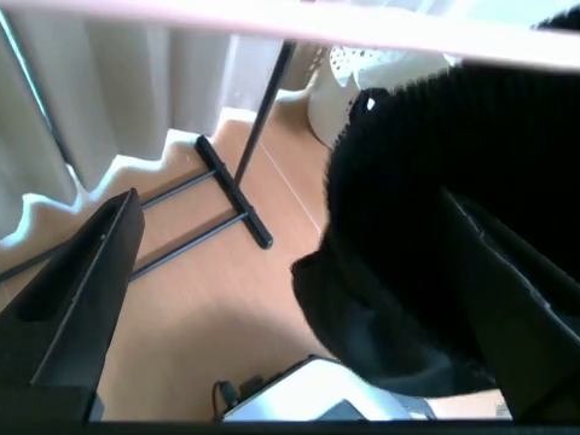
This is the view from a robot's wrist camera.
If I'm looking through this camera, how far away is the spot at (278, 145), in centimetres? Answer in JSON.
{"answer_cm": 130.9}

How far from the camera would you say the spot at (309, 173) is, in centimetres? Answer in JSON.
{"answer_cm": 130.2}

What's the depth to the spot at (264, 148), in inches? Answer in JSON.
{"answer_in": 50.8}

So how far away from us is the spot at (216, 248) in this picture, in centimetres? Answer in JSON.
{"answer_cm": 111.2}

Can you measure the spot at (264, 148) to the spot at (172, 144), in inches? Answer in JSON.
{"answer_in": 11.6}

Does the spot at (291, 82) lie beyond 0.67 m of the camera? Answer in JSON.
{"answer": true}

